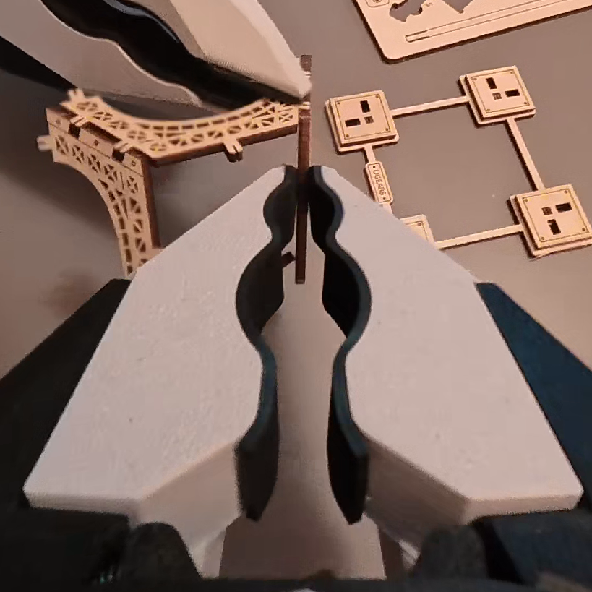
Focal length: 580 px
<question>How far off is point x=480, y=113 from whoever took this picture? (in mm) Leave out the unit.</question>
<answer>228</answer>
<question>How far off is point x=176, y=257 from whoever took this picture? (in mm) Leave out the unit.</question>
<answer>99</answer>
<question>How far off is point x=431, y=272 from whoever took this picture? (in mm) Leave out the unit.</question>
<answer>97</answer>
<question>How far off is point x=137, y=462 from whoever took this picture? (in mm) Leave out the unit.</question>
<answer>70</answer>
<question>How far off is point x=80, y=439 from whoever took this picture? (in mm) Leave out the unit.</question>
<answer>73</answer>
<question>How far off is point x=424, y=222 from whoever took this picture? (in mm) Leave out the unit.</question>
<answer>214</answer>
